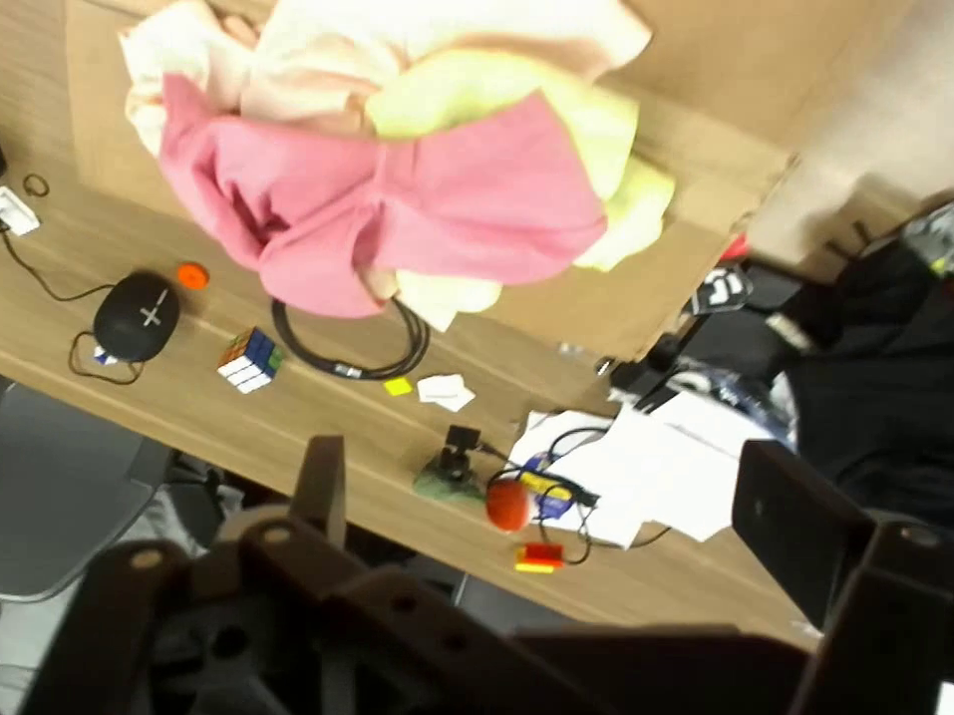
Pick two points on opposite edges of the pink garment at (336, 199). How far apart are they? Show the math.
Actual size ≈ 25.6 cm
Edges: (175, 191), (605, 213)
Size in the image = √((605 - 175)² + (213 - 191)²) = 431 px
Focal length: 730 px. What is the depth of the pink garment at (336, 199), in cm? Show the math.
Distance = focal length · actual size / size in the image = 730 · 25.6 / 431 = 43.4 cm
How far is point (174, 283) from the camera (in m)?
0.989
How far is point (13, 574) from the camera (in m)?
1.212
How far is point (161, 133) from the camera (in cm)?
46.1
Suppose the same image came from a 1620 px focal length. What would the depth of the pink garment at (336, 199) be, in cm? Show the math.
Distance = focal length · actual size / size in the image = 1620 · 25.6 / 431 = 96.2 cm
